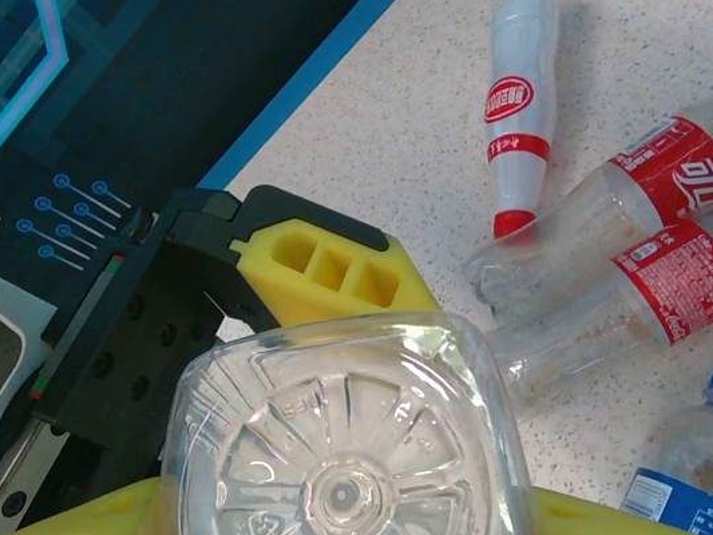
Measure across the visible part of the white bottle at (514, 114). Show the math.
Real size ≈ 5.4 cm
Edge pixels: (483, 114), (555, 116)
Size in the image = √((555 - 483)² + (116 - 114)²) = 72 px
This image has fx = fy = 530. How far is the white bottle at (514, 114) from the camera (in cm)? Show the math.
Distance from the camera = focal length × real size / size in the image = 530 × 5.4 / 72 = 39.8 cm
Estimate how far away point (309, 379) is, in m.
0.102
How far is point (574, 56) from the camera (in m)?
0.443
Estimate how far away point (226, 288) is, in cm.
14.3
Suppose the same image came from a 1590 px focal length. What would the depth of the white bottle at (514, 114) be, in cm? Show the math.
Distance from the camera = focal length × real size / size in the image = 1590 × 5.4 / 72 = 119.2 cm
